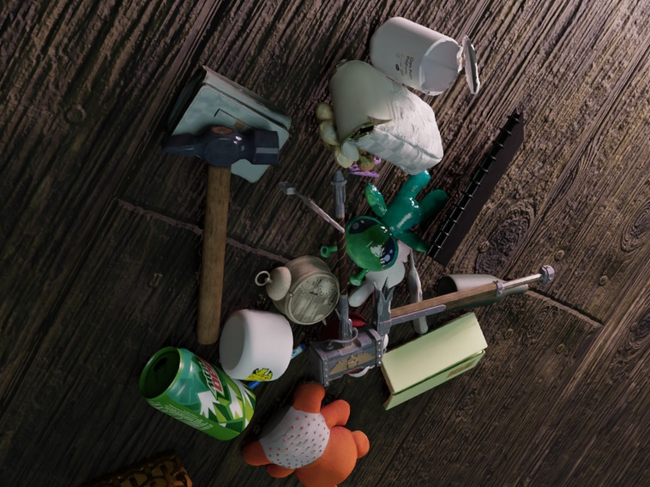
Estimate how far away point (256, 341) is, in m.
1.032
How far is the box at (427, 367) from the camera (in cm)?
129.8
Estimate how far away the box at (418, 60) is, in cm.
97.6
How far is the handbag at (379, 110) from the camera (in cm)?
100.8
